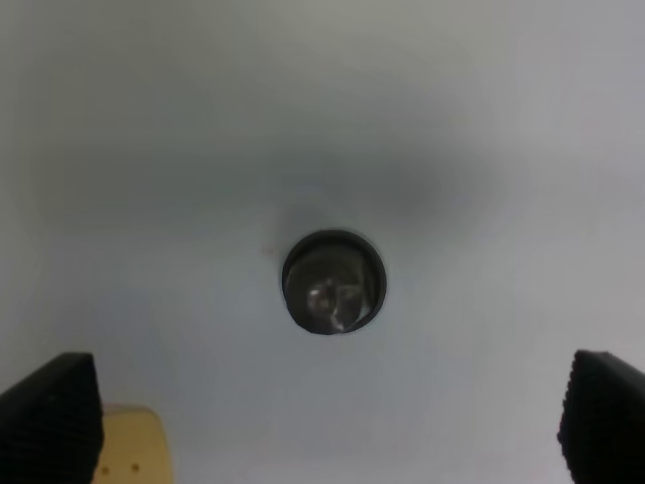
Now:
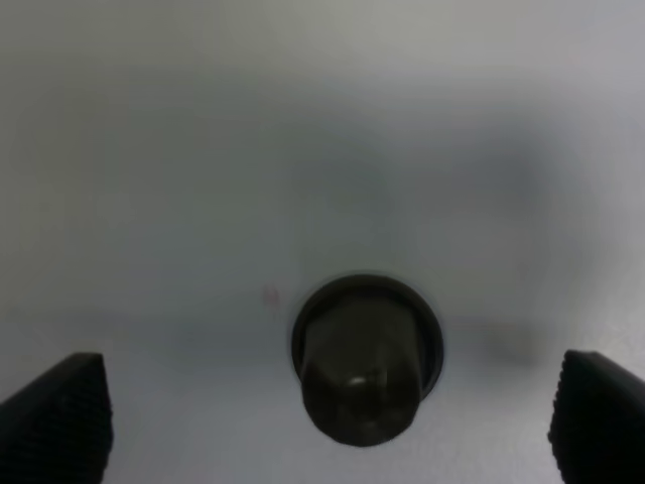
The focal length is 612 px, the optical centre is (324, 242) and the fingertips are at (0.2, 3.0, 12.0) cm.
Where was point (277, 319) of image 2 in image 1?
[270, 261]
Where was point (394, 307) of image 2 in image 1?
[349, 250]
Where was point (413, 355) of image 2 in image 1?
[360, 275]
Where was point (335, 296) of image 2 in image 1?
[310, 245]
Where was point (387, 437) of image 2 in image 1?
[343, 327]
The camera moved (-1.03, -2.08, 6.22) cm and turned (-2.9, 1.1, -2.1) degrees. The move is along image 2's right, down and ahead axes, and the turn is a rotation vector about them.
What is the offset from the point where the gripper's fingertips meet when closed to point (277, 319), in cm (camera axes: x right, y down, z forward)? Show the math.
Match in image 1: (270, 261)
Lens distortion: small
With the camera's turn undone = (270, 261) rotated by (2.9, -1.1, 2.1) degrees = (258, 228)
Parallax in y = 228 - 319 = -91 px
Pixels from centre = 228 - 242 = -14 px
Depth = (focal length · move down - pixels from centre · move ahead) / parallax = (612 · (-2.08) - (-14) · 6.22) / (-91) = (-1272.96 - (-87.08)) / (-91) = -1185.88 / (-91) = 13.0 cm
Right of the camera = (x - centre x) · depth / focal length = (277 - 324) · 13.0 / 612 = -1.0 cm
Down from the camera = (y - centre y) · depth / focal length = (319 - 242) · 13.0 / 612 = 1.6 cm
From the fingertips = (right, down, depth) - fingertips = (-1.0, 1.6, 13.0) - (0.2, 3.0, 12.0) = (-1.2, -1.4, 1.0) cm
Between the fingers? maybe
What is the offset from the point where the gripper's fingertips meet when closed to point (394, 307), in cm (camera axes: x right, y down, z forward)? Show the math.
Match in image 1: (349, 250)
Lens distortion: small
With the camera's turn undone = (349, 250) rotated by (2.9, -1.1, 2.1) degrees = (338, 220)
Parallax in y = 220 - 307 = -87 px
Pixels from centre = 220 - 242 = -22 px
Depth = (focal length · move down - pixels from centre · move ahead) / parallax = (612 · (-2.08) - (-22) · 6.22) / (-87) = (-1272.96 - (-136.84)) / (-87) = -1136.12 / (-87) = 13.1 cm
Right of the camera = (x - centre x) · depth / focal length = (394 - 324) · 13.1 / 612 = 1.5 cm
Down from the camera = (y - centre y) · depth / focal length = (307 - 242) · 13.1 / 612 = 1.4 cm
From the fingertips = (right, down, depth) - fingertips = (1.5, 1.4, 13.1) - (0.2, 3.0, 12.0) = (1.3, -1.6, 1.1) cm
Between the fingers? maybe
